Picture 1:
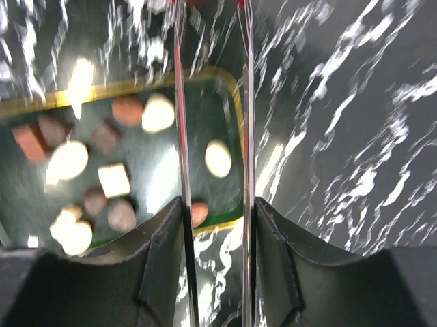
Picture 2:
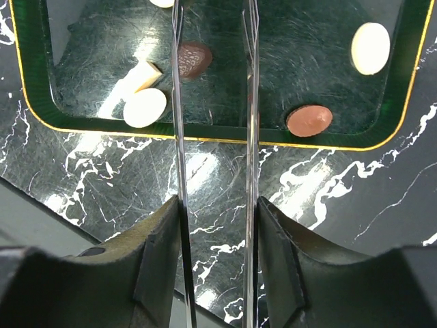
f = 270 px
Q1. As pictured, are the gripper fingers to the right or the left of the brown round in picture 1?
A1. right

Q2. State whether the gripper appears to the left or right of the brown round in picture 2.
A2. left

